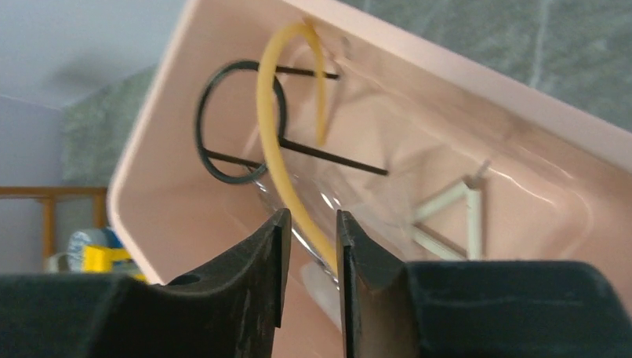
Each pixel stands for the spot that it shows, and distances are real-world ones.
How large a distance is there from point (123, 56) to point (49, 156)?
29.7 cm

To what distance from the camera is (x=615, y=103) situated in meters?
0.219

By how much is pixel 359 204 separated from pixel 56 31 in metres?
0.416

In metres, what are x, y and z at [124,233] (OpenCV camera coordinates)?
(-0.142, 0.040, 0.256)

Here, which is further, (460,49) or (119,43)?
(119,43)

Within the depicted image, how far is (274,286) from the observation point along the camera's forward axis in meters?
0.115

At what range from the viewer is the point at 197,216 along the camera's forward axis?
0.992 feet

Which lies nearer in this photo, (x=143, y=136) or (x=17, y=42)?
(x=143, y=136)

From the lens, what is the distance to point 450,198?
265 mm

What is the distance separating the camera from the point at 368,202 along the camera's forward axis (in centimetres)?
30.6

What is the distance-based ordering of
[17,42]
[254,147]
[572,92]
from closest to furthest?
[572,92]
[254,147]
[17,42]

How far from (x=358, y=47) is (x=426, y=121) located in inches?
4.44

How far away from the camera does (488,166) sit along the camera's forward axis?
0.252 metres

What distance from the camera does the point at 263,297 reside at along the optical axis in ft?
0.323

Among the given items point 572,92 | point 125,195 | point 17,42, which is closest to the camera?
point 572,92

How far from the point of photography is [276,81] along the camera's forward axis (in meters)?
0.207

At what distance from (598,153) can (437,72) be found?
0.213ft

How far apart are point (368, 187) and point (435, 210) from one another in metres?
0.062

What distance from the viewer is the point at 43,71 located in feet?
1.675

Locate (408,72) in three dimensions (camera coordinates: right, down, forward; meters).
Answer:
(0.047, -0.053, 0.169)

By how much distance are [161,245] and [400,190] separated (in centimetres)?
19.4

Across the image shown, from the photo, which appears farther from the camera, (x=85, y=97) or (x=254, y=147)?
(x=85, y=97)

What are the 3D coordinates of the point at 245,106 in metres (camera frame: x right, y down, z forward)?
(-0.062, -0.065, 0.305)
